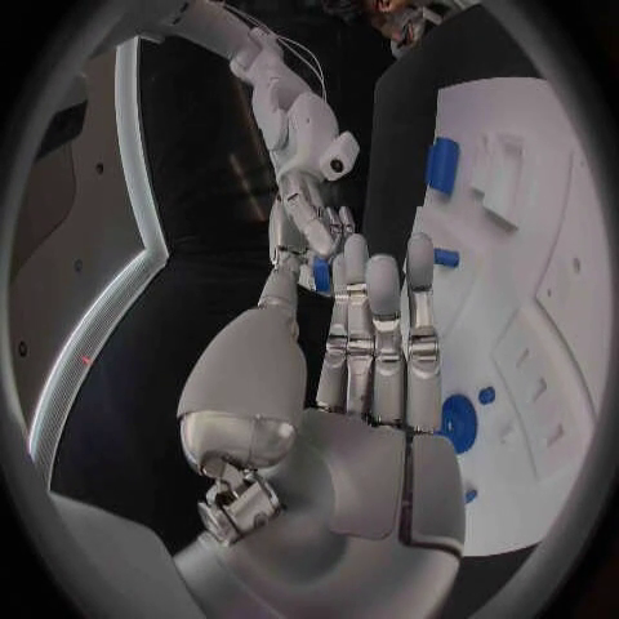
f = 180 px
Q1. Which is the far one, point (x=205, y=316) or point (x=216, y=267)?
A1. Point (x=216, y=267) is further.

Q2. Give me the range from the camera to point (x=378, y=172).
A2. That's 49.4 centimetres.

Q3. depth check: point (x=252, y=294) beyond point (x=455, y=333)? Return a boolean.
A3. true

Q4. Camera-to-point (x=244, y=244) range?
A4. About 137.1 centimetres.

